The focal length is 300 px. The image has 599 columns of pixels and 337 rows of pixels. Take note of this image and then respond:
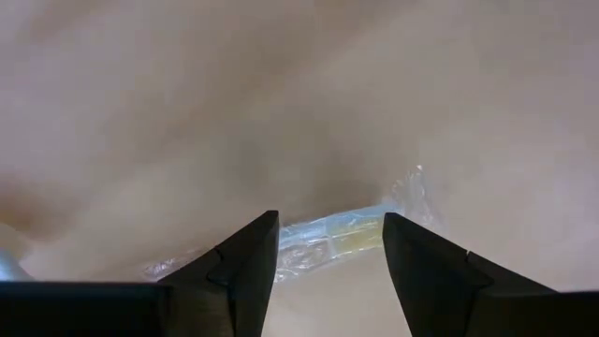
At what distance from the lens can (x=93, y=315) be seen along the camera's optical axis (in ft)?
0.12

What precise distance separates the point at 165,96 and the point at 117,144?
24 mm

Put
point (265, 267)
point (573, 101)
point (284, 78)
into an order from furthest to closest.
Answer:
point (573, 101) > point (284, 78) > point (265, 267)

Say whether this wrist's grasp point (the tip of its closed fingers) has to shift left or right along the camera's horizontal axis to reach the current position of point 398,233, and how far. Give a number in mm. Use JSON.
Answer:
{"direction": "right", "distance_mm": 19}

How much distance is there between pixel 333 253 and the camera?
137 millimetres

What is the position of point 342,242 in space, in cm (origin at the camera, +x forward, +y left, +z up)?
(13.5, -1.8, -3.2)

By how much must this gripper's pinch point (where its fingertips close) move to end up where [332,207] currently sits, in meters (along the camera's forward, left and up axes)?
(0.018, -0.003, 0.004)

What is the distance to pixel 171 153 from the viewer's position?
10.9 centimetres

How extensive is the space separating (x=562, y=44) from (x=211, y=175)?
0.15m

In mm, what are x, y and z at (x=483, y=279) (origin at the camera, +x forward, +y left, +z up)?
(61, -37, -22)

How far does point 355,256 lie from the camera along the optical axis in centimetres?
13.9

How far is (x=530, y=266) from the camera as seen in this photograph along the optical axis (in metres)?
0.16

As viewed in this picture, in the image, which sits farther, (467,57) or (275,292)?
(275,292)

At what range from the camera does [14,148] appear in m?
0.10

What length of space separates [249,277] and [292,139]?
0.06m

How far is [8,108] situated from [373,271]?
0.500 feet

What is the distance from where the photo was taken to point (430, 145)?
0.13 metres

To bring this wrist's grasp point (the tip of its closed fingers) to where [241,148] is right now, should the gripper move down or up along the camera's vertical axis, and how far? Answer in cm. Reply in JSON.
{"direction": "up", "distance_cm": 2.8}

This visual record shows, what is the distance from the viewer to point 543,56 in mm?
120

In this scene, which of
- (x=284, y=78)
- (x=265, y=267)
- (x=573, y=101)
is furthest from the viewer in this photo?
(x=573, y=101)

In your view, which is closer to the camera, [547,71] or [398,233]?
[398,233]

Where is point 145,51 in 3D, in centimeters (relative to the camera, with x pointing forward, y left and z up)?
(9.5, 5.0, 3.8)

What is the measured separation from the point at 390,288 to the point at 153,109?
0.13 meters

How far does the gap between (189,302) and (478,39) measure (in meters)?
0.13

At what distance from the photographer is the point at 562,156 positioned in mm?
140

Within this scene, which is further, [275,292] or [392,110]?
[275,292]

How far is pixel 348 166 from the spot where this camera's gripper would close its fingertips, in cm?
2.6
